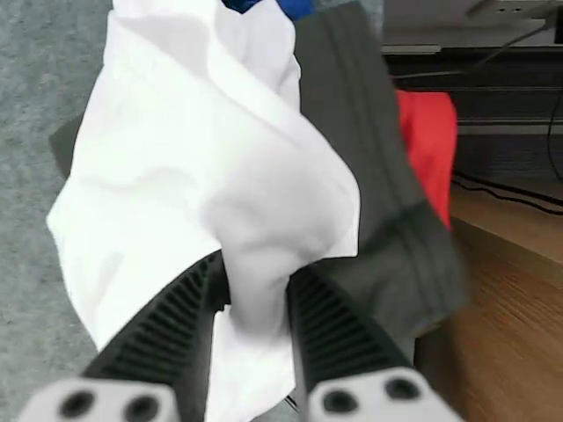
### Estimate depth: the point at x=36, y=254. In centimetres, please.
The point at x=36, y=254 sits about 27.0 cm away.

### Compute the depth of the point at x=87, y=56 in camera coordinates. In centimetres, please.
Roughly 24.6 cm from the viewpoint.

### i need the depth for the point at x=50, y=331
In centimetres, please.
That's 28.1 cm.

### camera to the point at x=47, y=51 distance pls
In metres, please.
The camera is 0.250 m from the point at x=47, y=51.

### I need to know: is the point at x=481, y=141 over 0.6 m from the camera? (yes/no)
Yes.

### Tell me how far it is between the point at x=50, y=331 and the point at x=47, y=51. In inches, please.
About 7.4 in, straight-line.

